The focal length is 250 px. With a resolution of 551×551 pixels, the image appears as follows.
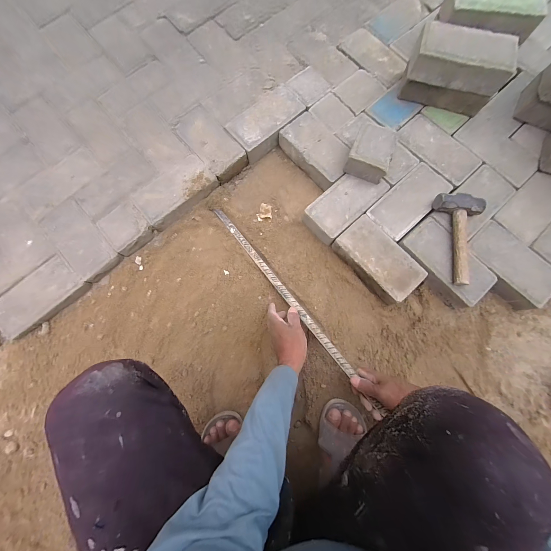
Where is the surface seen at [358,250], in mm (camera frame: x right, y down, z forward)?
(195, -58, 575)

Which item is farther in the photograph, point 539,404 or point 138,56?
point 138,56

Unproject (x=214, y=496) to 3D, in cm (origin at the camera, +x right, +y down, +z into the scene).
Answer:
(-7.2, 26.0, 28.8)

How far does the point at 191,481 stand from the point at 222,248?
47.4 centimetres

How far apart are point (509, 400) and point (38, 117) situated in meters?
1.391

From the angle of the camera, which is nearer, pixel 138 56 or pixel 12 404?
pixel 12 404

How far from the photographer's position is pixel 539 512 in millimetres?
180

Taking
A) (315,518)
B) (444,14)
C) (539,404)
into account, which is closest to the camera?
(315,518)

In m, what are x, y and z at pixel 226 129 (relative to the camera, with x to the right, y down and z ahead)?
(-0.132, -0.395, 0.662)

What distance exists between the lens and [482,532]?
0.188 meters

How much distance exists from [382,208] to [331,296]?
249mm

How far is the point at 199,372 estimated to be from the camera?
0.569m

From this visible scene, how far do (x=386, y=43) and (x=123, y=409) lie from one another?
1.059 m

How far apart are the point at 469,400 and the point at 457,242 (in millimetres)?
426

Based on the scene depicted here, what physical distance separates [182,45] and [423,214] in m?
0.833

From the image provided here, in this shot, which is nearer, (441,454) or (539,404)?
(441,454)

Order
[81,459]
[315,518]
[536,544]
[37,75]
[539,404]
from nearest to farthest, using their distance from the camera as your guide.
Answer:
[536,544], [81,459], [315,518], [539,404], [37,75]

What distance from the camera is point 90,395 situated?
0.260 meters

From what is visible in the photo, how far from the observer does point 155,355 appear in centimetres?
58.5

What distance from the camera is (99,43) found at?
738mm

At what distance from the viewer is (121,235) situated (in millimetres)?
599

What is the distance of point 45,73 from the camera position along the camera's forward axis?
721 mm

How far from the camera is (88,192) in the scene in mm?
623
